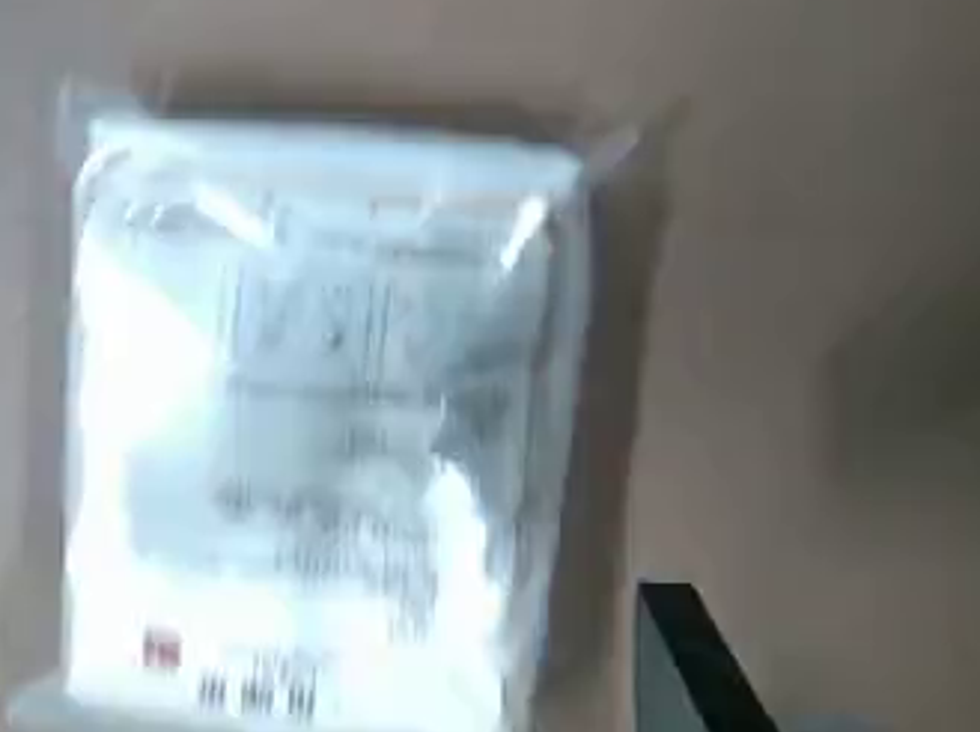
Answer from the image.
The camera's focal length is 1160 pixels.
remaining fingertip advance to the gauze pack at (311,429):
17 millimeters
